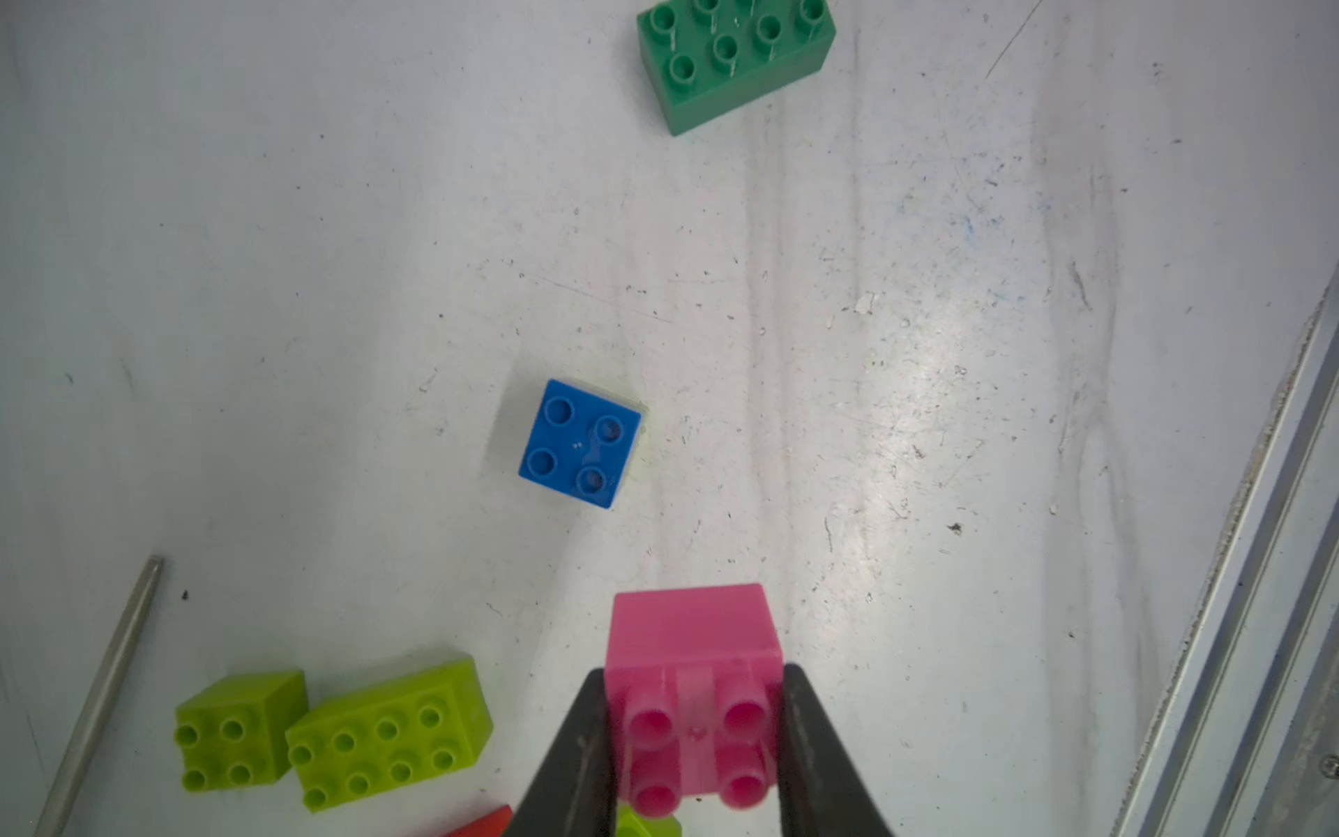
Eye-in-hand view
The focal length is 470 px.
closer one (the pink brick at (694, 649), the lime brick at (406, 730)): The pink brick
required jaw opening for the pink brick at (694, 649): 0.029 m
